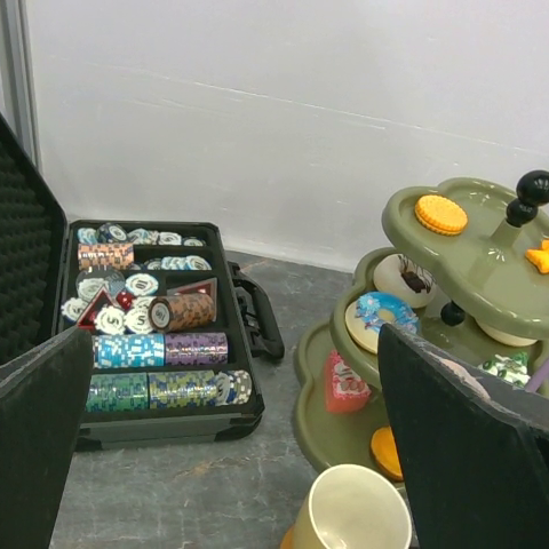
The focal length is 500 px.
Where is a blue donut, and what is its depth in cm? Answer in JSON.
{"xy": [375, 303], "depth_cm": 47.2}
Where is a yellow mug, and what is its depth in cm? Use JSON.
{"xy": [355, 517], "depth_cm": 40.2}
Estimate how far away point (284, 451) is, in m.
0.525
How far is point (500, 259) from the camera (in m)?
0.423
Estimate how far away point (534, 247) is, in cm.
44.7
